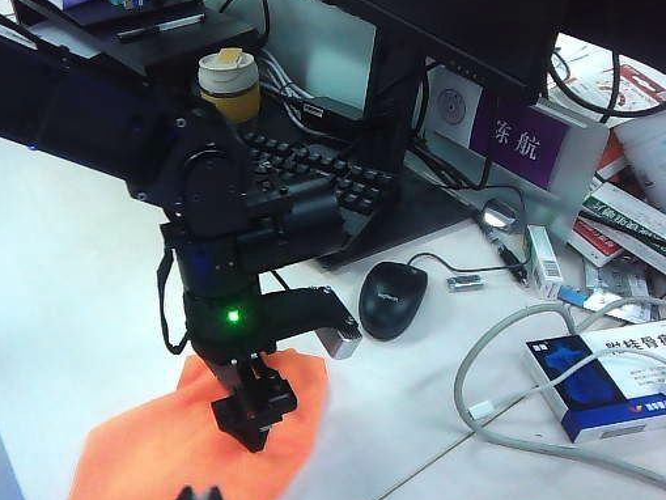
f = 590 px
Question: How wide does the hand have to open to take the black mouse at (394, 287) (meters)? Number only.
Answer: 0.060

